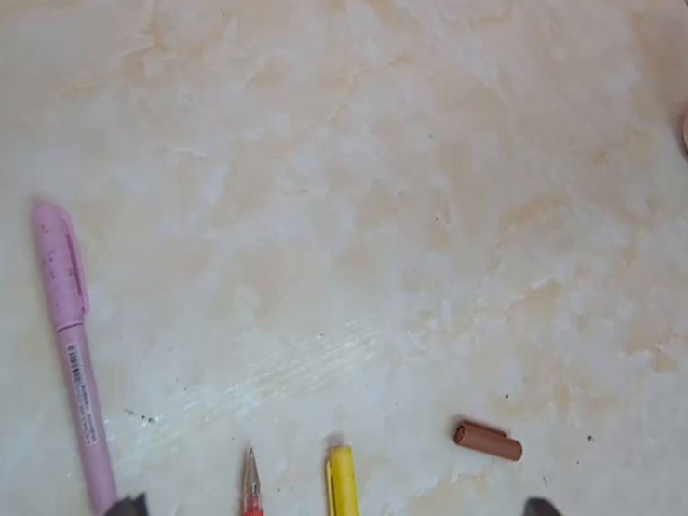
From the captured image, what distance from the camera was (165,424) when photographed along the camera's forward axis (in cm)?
31.3

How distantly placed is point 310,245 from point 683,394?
0.293m

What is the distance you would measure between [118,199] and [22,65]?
8.5 cm

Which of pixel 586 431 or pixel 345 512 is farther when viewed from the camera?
pixel 586 431

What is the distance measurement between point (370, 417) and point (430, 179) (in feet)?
0.486

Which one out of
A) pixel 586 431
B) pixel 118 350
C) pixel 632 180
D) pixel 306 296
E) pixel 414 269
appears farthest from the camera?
pixel 632 180

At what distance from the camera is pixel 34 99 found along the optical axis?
319mm

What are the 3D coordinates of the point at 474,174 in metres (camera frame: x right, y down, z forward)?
(0.090, -0.056, 0.432)

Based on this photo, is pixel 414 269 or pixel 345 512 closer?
pixel 345 512

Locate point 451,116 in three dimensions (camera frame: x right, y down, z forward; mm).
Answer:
(76, -95, 435)

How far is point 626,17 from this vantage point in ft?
1.805

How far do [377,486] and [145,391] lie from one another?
131mm

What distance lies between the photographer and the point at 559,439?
0.409 meters

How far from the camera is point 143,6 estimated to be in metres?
0.356

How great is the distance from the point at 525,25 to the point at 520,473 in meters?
0.313

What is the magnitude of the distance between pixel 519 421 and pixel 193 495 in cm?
19.9

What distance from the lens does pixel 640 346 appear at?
0.456 meters

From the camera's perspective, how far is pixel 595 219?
1.539 feet

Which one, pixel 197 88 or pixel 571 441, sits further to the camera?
pixel 571 441

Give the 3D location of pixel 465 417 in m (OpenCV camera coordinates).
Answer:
(0.070, 0.084, 0.383)

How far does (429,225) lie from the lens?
1.330 ft

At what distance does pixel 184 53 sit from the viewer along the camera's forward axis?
0.360 metres

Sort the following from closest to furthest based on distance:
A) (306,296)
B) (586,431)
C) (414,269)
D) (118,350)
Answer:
1. (118,350)
2. (306,296)
3. (414,269)
4. (586,431)
